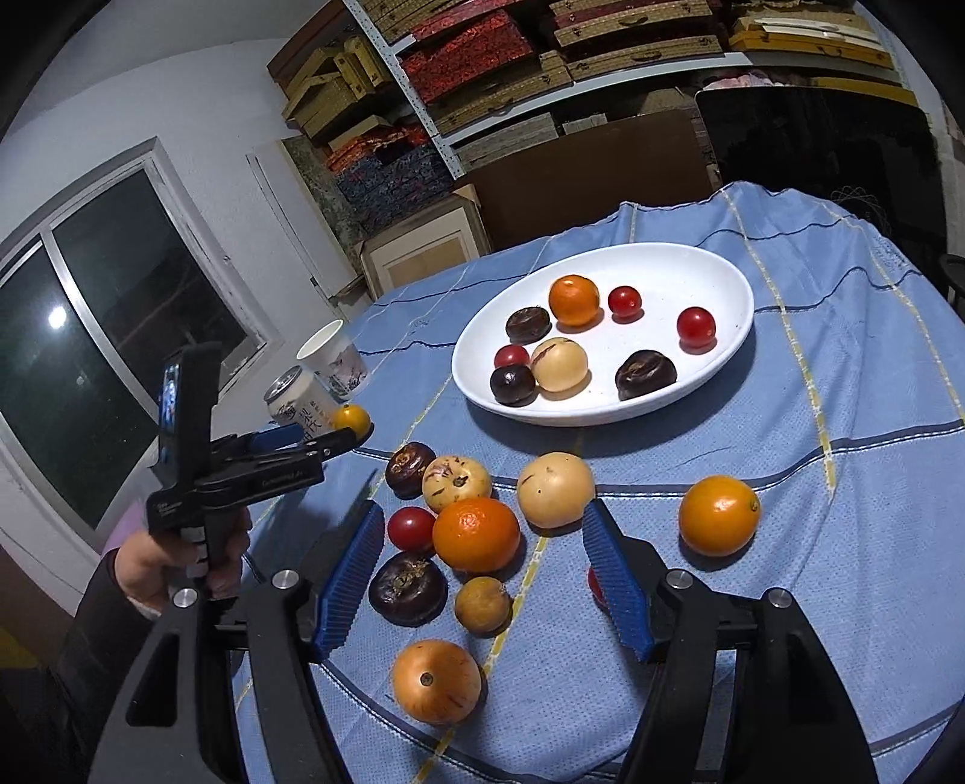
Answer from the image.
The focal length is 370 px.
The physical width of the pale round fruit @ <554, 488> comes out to 4.1cm.
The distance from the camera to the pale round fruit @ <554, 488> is 18.2cm.
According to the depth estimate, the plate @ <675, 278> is 30.2cm from the camera.
